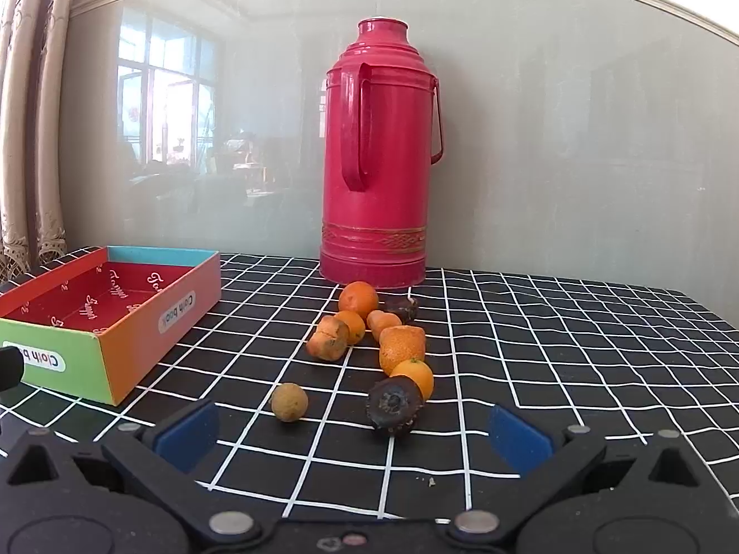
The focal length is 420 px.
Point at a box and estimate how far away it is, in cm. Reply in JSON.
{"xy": [84, 343], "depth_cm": 23.1}
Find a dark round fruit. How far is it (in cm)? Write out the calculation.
Location: (394, 401)
Edges: (380, 430), (406, 376)
Size in pixels = sqrt((406 - 380)^2 + (430 - 376)^2) = 60 px
Actual size: about 3.7 cm
Depth = focal length * actual size / size in pixels = 420 * 3.7 / 60 = 25.9 cm
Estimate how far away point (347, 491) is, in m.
0.20
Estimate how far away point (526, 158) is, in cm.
57.2
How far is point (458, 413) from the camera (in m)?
0.27
